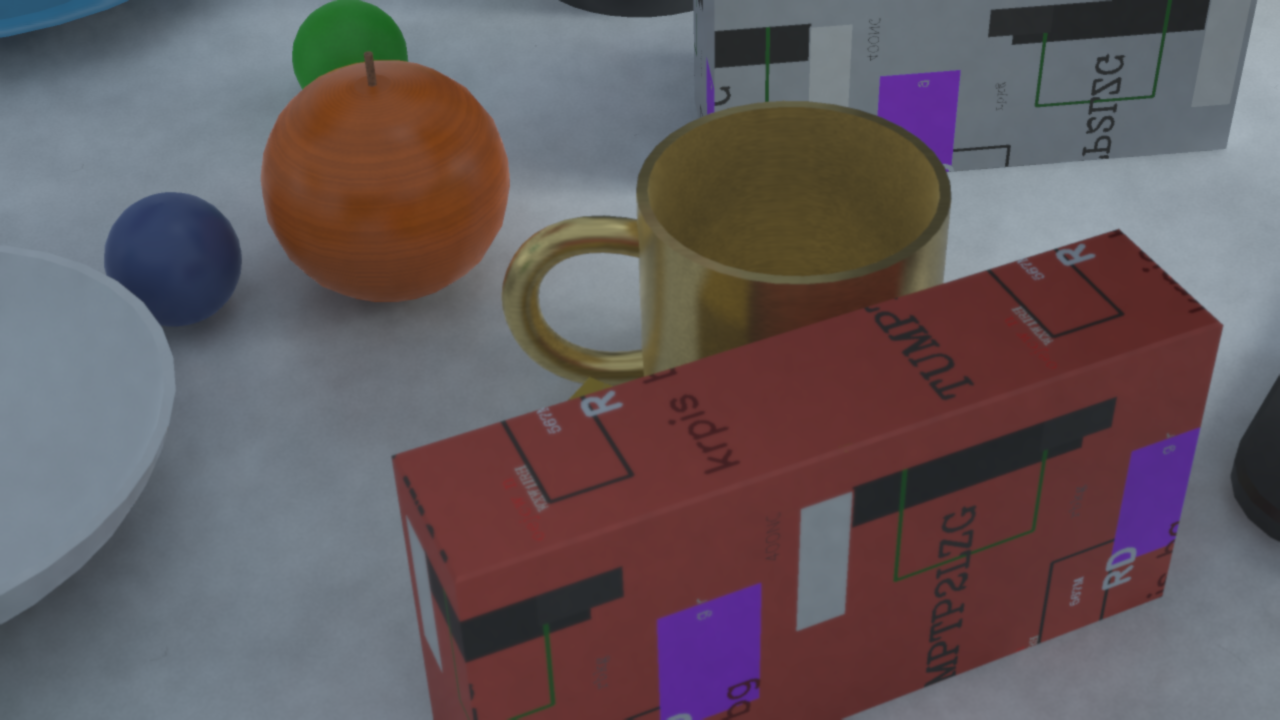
### what is distance of the ball near (175, 256) to the camera
[A] 0.536 m [B] 0.761 m [C] 0.378 m [D] 0.266 m
A

### What's the distance to the point at (878, 580) from the camera position?
[A] 0.227 m [B] 0.761 m [C] 0.124 m [D] 0.415 m
D

### Now determine: the point at (515, 175) or the box near (820, 504), which is farther from the camera?
[A] the box near (820, 504) [B] the point at (515, 175)
B

